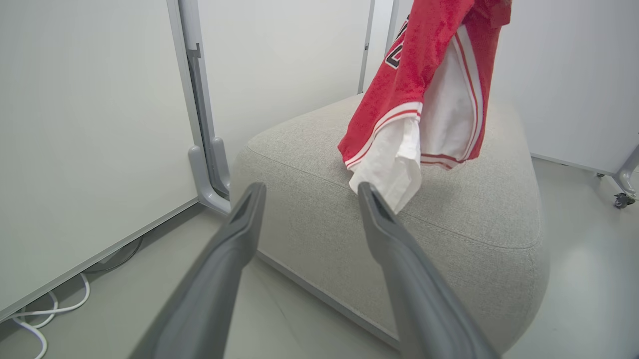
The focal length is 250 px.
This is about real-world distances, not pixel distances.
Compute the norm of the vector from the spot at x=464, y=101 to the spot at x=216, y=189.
roughly 29.7 in
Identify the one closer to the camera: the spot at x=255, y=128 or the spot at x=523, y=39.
the spot at x=255, y=128
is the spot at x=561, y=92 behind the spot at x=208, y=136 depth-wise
yes
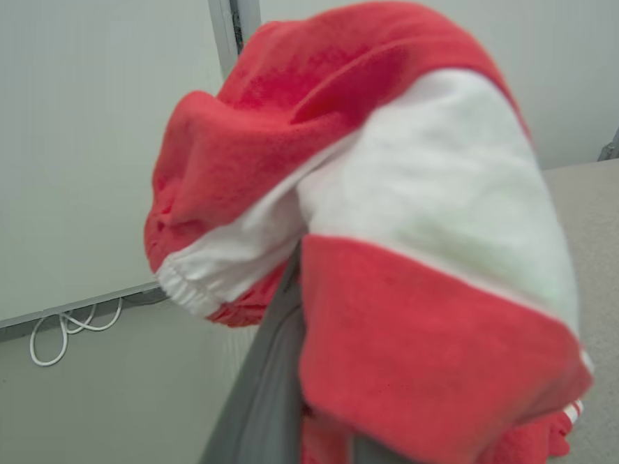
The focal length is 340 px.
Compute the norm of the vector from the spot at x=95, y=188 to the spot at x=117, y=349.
roughly 14.2 in
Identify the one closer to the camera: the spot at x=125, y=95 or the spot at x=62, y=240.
the spot at x=125, y=95
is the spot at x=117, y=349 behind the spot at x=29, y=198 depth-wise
yes
